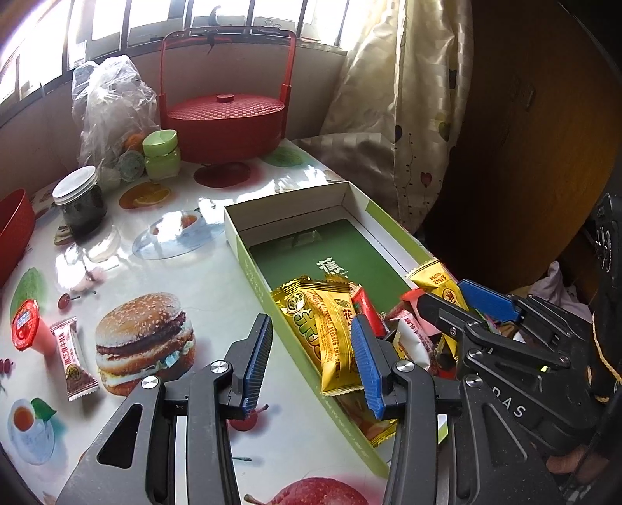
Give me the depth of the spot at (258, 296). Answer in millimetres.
181
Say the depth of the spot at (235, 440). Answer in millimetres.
117
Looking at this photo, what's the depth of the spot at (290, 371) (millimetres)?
156
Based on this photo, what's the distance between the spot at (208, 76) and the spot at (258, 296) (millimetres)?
491
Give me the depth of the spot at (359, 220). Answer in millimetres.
271
